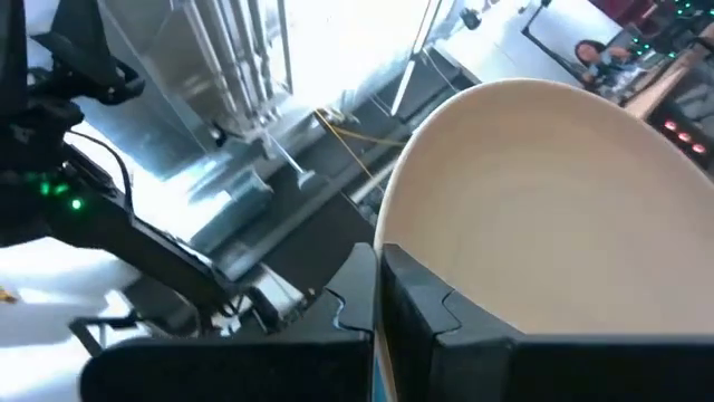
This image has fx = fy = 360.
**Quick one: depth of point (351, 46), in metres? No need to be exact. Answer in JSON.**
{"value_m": 3.8}

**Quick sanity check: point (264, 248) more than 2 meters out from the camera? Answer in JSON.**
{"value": true}

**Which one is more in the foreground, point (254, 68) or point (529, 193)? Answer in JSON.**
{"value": "point (529, 193)"}

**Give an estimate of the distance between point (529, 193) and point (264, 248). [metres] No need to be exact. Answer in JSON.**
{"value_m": 4.3}

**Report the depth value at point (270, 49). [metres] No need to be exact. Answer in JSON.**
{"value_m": 3.2}

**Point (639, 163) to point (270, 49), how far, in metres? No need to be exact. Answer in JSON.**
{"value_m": 3.4}

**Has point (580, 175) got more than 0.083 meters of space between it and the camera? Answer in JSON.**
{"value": true}

